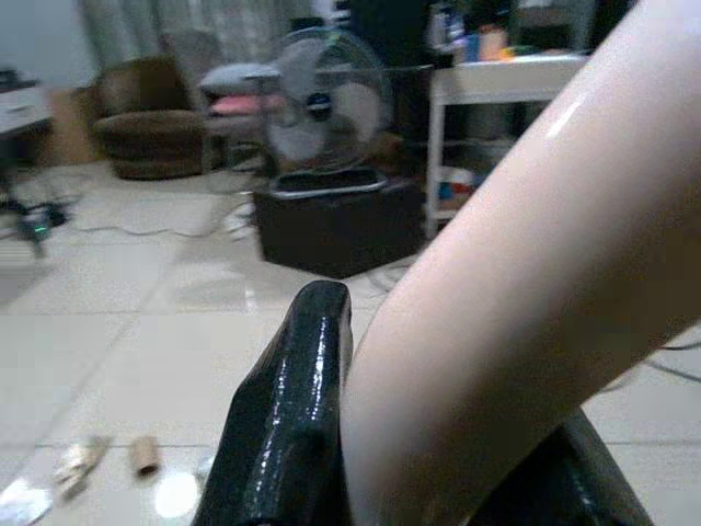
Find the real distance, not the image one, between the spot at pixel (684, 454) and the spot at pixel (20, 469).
around 134.3 cm
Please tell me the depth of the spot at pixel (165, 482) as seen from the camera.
around 88.7 cm
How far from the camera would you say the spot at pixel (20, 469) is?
around 92.9 cm
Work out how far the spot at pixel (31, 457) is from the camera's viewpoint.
around 95.2 cm
